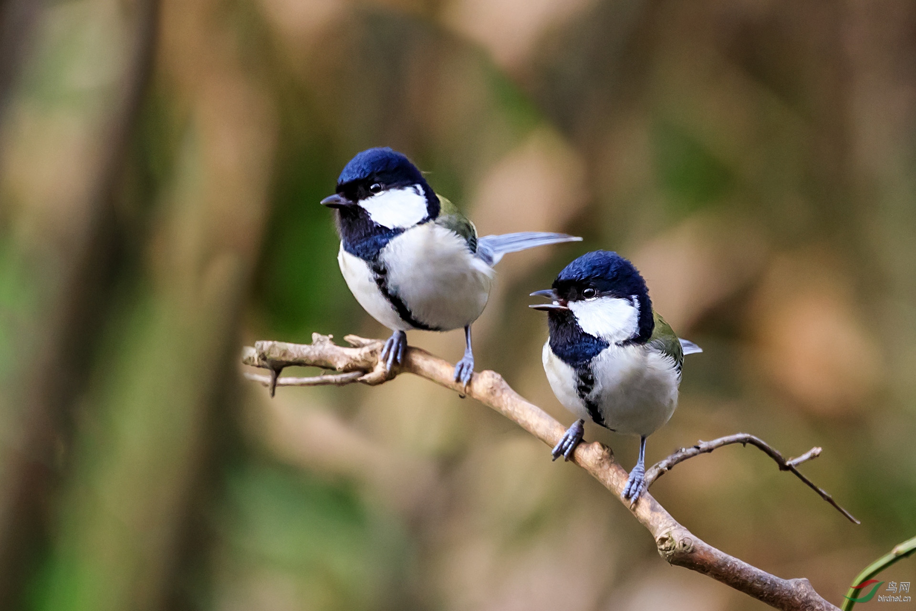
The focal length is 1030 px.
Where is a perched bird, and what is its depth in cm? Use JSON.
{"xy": [415, 252], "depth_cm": 32.7}
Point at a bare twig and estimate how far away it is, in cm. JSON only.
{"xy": [755, 443], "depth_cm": 26.9}
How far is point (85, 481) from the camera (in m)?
0.444
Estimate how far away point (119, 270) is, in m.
0.481
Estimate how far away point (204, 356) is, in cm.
47.5
